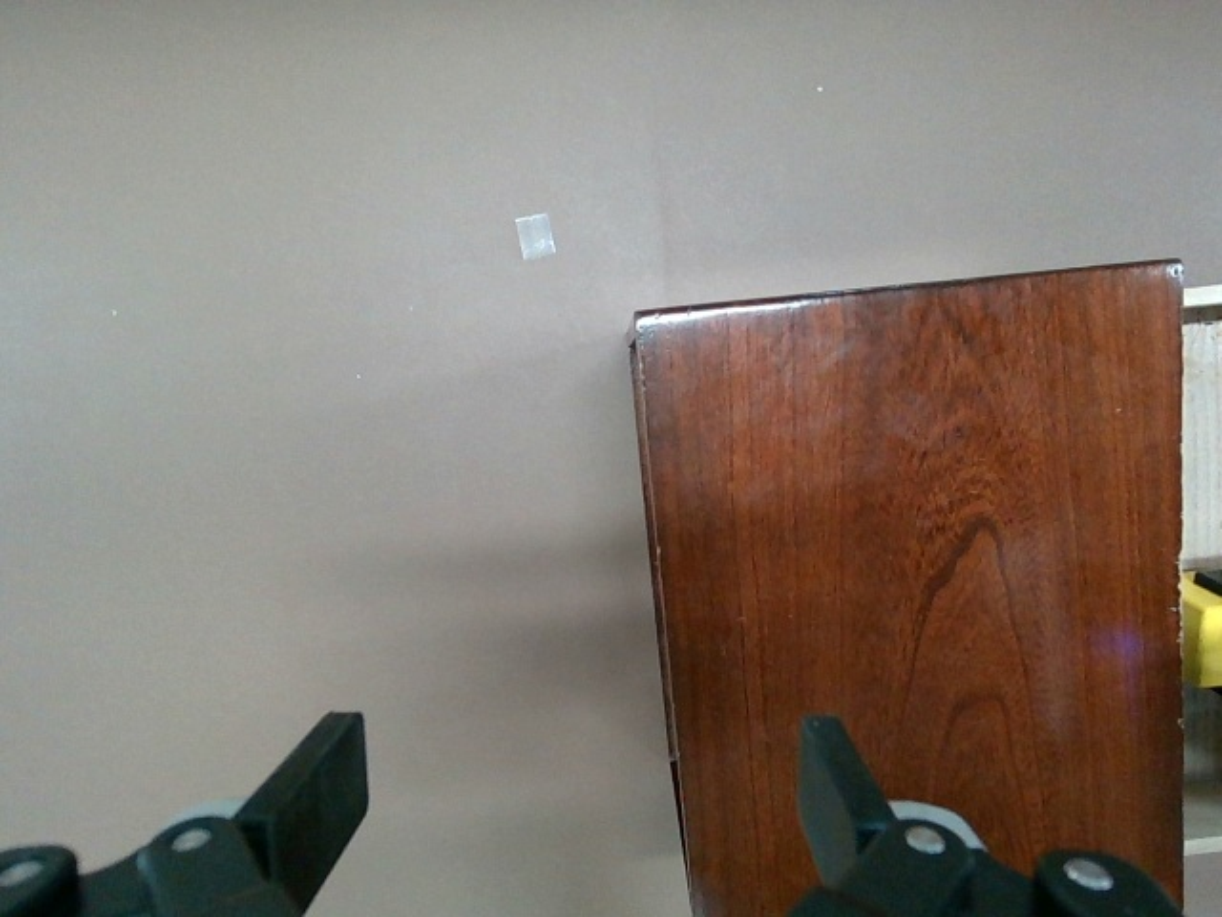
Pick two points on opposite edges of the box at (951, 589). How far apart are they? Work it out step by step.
True span ~ 25.6 cm
Opposite edges: (655, 603), (1176, 579)
Span in pixels = sqrt((1176 - 655)**2 + (603 - 579)**2) = 522 px
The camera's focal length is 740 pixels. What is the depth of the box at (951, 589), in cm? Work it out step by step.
Distance from the camera = focal length * true span / span in pixels = 740 * 25.6 / 522 = 36.3 cm
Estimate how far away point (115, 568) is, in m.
0.56
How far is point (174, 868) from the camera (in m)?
0.10
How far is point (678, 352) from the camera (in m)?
0.34
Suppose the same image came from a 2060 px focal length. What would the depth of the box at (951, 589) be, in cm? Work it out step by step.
Distance from the camera = focal length * true span / span in pixels = 2060 * 25.6 / 522 = 101.0 cm
